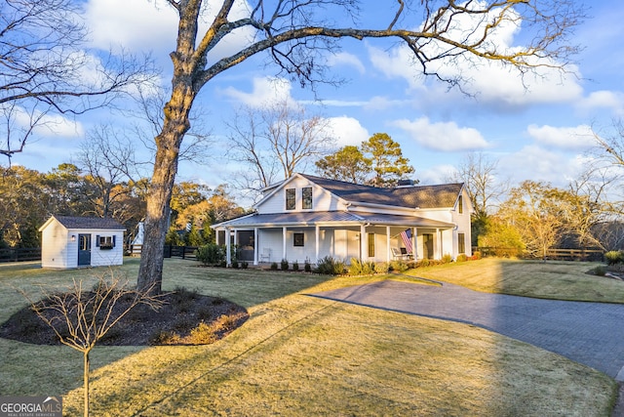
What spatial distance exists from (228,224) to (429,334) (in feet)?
58.4

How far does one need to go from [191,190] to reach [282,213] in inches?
1085

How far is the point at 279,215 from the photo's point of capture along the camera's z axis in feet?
79.9

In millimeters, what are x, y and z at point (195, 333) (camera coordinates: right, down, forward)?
(-1991, 2132, 6633)

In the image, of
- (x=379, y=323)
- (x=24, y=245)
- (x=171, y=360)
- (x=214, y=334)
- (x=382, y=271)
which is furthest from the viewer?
(x=24, y=245)

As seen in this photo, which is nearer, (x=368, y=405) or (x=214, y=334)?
(x=368, y=405)

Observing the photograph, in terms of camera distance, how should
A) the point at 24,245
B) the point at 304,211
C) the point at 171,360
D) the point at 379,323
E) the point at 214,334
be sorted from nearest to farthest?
the point at 171,360 < the point at 214,334 < the point at 379,323 < the point at 304,211 < the point at 24,245

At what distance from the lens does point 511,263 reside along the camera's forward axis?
2584cm

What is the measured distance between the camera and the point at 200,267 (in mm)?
23047

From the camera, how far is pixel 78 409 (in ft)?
13.1

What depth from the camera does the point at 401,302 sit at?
11688 millimetres

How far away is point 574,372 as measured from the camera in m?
5.84

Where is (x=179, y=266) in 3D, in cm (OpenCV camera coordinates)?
(-790, 344, 2320)

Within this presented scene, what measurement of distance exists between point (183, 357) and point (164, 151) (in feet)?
14.5

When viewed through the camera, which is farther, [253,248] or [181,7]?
[253,248]

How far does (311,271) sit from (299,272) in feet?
1.93

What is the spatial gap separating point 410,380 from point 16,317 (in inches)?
303

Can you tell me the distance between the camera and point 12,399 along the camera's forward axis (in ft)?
13.6

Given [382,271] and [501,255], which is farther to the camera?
[501,255]

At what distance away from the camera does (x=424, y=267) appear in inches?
886

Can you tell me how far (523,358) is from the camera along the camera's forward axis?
6387 mm

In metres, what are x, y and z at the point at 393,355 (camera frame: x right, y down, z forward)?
(1.29, 2.33, 6.15)

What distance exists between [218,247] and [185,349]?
60.8 ft
